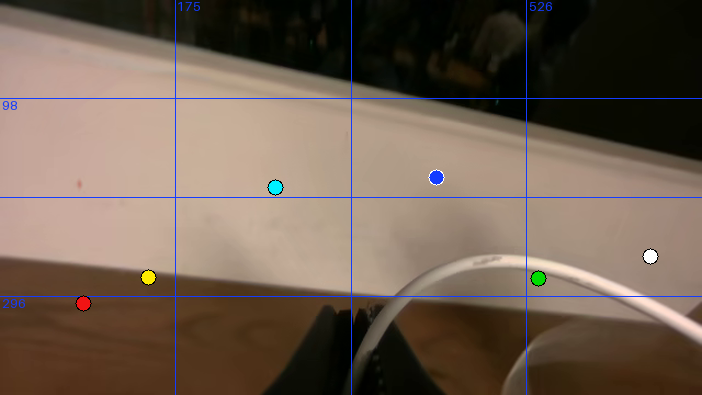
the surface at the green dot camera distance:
716 mm
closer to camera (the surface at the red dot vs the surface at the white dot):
the surface at the red dot
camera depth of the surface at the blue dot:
556 mm
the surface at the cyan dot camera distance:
539 mm
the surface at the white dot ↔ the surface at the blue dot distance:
517 mm
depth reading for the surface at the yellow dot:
606 mm
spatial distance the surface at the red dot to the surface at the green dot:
805 mm
